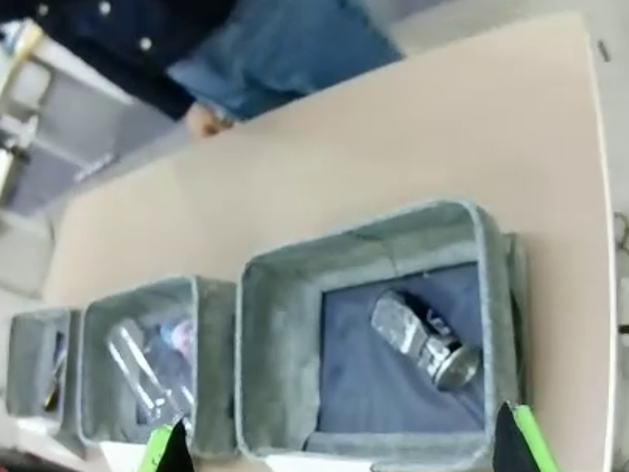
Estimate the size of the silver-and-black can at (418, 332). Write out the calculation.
Physical span ≈ 11.6 cm
Opposite edges: (380, 298), (469, 379)
Span in the image = √((469 - 380)² + (379 - 298)²) = 120 px
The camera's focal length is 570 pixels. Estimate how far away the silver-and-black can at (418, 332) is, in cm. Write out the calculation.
Depth = focal length · physical span / span in the image = 570 · 11.6 / 120 = 55.1 cm
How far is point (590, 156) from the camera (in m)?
0.499
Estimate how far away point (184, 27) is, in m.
0.793
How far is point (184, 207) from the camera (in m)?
0.932
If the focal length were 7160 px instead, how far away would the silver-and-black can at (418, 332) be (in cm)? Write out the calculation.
Depth = focal length · physical span / span in the image = 7160 · 11.6 / 120 = 692.1 cm
